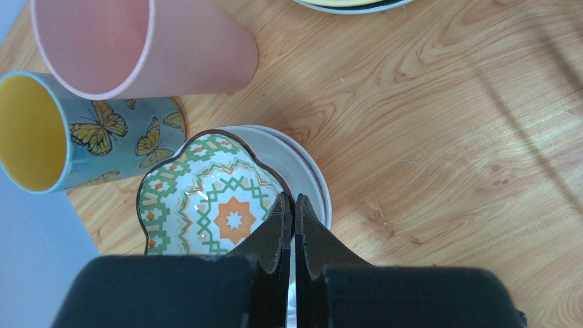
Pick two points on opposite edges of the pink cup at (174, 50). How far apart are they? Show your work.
Actual span: about 14.1 cm
Endpoints: (40, 50), (256, 50)
Span in the image = 256 - 40 = 216 px
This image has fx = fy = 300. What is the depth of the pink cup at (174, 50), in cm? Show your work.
Depth = focal length * actual span / span in the image = 300 * 14.1 / 216 = 19.6 cm
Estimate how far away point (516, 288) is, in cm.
21.2
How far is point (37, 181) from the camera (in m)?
0.22
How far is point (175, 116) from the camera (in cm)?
27.6
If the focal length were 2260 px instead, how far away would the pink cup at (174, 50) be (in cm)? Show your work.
Depth = focal length * actual span / span in the image = 2260 * 14.1 / 216 = 147.5 cm
